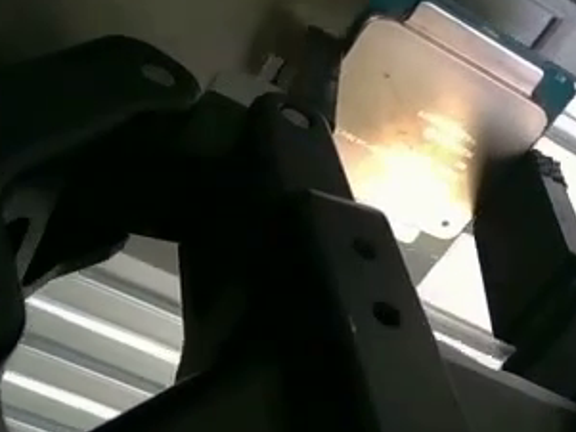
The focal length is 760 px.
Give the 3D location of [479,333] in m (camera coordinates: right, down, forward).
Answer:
(0.064, 0.039, 0.250)

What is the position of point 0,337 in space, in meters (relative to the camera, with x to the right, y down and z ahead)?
(-0.023, 0.010, 0.066)

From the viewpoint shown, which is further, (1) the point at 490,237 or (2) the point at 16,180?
(1) the point at 490,237

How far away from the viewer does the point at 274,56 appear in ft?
0.608

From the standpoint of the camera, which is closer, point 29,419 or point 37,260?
point 37,260

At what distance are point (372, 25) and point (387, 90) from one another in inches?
0.56

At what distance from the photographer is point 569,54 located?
0.181 m

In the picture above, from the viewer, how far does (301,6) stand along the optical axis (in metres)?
0.183

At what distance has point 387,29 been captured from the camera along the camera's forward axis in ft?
0.444

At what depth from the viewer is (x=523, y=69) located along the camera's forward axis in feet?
0.446

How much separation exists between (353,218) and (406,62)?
60mm

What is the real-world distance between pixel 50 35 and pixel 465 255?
0.132 metres

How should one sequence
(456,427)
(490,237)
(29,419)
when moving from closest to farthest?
(456,427), (490,237), (29,419)

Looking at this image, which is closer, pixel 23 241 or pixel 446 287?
pixel 23 241

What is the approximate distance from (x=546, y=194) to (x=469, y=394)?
66 millimetres

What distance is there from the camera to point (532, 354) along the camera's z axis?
118 millimetres

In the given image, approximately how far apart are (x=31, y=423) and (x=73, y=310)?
62 mm

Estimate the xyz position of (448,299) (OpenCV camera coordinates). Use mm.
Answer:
(52, 27, 243)

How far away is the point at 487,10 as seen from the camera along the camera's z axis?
0.167 meters

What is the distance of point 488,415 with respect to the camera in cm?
8.1

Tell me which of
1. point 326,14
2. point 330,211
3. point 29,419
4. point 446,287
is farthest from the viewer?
point 29,419

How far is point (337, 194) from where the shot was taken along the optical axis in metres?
0.098

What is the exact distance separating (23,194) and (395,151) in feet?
0.258
